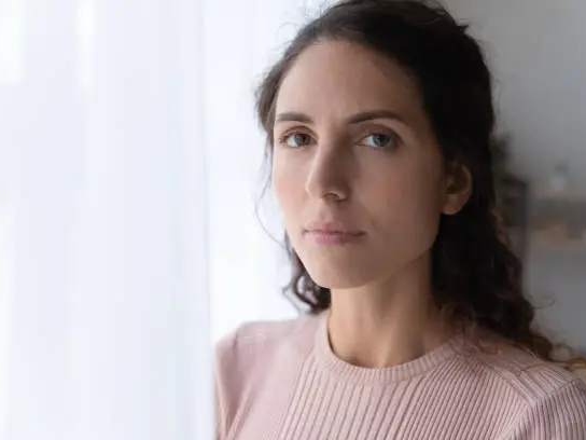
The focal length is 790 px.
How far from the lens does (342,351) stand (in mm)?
838

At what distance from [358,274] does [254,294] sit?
352 millimetres

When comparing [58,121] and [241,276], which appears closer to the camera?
[58,121]

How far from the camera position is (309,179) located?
2.35 ft

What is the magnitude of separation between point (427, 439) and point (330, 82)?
343 millimetres

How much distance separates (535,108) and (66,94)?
2.70 metres

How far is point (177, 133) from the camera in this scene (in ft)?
2.18

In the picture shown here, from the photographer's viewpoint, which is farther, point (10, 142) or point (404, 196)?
point (404, 196)

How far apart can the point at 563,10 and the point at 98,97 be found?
2.72 meters

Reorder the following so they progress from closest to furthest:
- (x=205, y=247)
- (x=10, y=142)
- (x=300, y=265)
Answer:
(x=10, y=142)
(x=205, y=247)
(x=300, y=265)

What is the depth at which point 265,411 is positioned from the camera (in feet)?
2.79

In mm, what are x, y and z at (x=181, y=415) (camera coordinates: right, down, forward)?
(-95, 167, 681)

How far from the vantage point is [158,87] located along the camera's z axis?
0.64 meters

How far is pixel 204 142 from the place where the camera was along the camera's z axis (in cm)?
70

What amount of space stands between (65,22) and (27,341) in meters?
0.22

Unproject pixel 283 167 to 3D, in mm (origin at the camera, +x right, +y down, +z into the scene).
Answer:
(-9, -50, 755)

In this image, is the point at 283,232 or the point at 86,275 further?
the point at 283,232

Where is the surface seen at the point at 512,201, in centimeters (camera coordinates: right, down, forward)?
(82, -7, 294)

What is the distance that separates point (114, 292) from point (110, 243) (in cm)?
4

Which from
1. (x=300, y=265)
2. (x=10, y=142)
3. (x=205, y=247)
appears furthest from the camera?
(x=300, y=265)

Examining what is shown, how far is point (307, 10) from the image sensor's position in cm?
97

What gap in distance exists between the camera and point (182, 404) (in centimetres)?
68

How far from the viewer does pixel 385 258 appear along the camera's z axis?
2.42 ft
